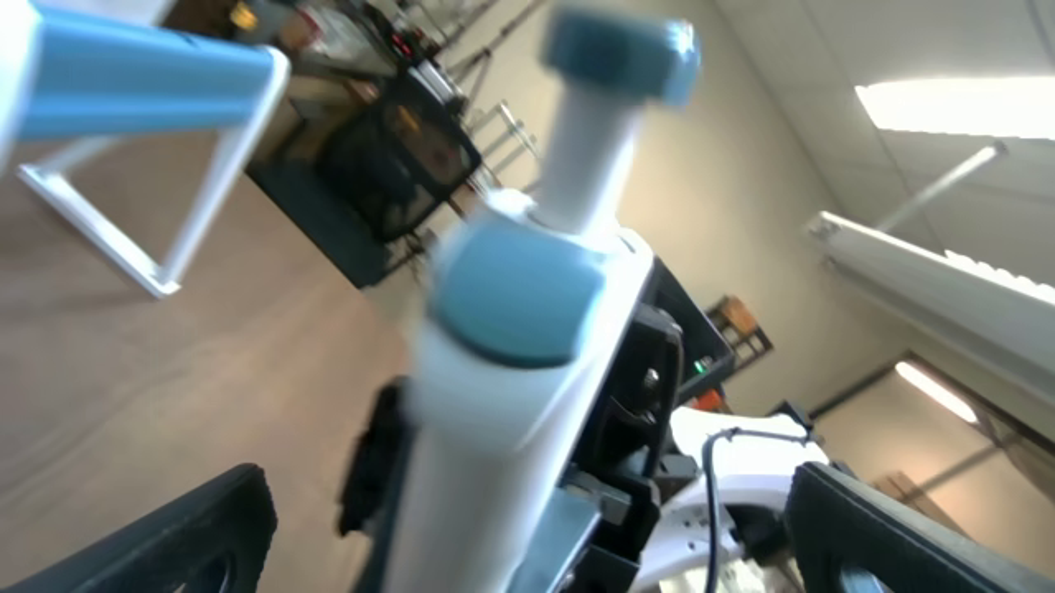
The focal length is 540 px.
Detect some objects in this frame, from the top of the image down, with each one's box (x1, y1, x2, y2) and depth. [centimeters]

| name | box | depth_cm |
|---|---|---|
| blue white stand | [0, 0, 288, 298] | 30.5 |
| black chair | [247, 76, 481, 287] | 201.8 |
| white ceiling light | [856, 77, 1055, 140] | 236.3 |
| white ceiling light | [895, 362, 978, 423] | 429.7 |

